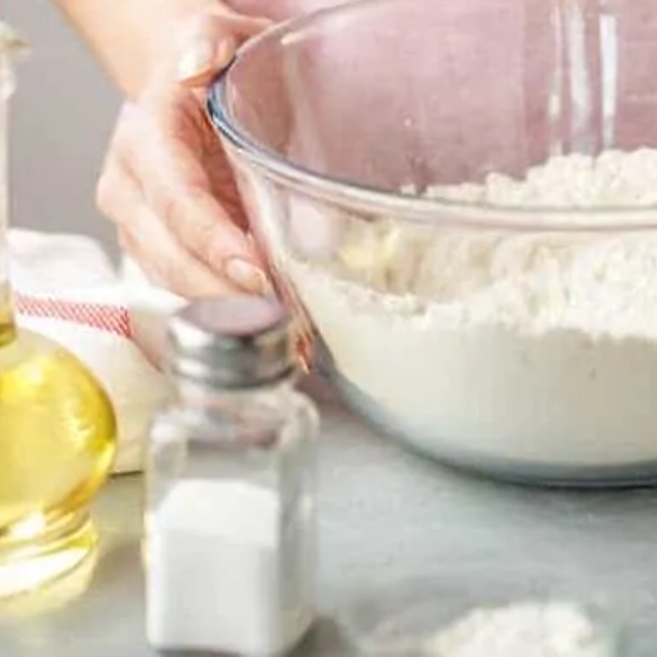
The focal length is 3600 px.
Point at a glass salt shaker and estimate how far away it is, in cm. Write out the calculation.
Location: (229, 486)
Edges: (225, 654), (235, 297)
Span in pixels = √((235 - 225)² + (654 - 297)²) = 357 px
True span ≈ 9.8 cm
Distance from the camera = focal length · true span / span in pixels = 3600 · 9.8 / 357 = 98.8 cm
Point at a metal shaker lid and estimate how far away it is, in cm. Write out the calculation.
Location: (230, 342)
Edges: (168, 345), (290, 342)
Span in pixels = √((290 - 168)² + (345 - 342)²) = 122 px
True span ≈ 3.3 cm
Distance from the camera = focal length · true span / span in pixels = 3600 · 3.3 / 122 = 97.4 cm
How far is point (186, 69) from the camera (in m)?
1.201
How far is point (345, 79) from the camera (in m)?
1.233
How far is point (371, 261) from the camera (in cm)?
108.7
